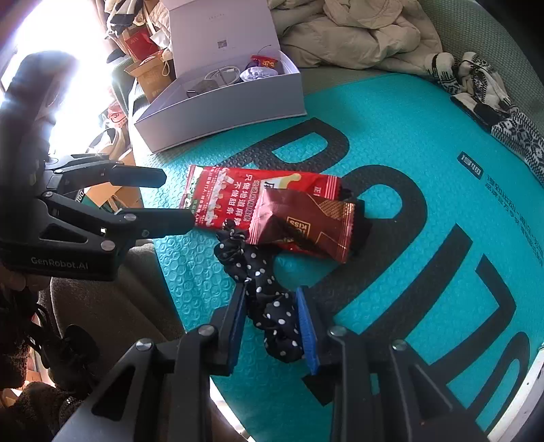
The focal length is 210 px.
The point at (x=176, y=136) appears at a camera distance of two hundred forty-four millimetres.
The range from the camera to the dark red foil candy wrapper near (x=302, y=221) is one hundred thirty-one millimetres.
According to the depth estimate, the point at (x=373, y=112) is two hundred twenty-four millimetres from the camera.
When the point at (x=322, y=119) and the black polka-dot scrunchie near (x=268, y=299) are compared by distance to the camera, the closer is the black polka-dot scrunchie near (x=268, y=299).
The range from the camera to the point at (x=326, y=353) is seventy-one millimetres.
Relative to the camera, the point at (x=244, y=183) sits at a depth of one hundred sixty millimetres.
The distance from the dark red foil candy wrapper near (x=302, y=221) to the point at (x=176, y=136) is two hundred twenty-six millimetres.
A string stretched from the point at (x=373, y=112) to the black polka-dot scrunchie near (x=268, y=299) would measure two hundred seventy-two millimetres.
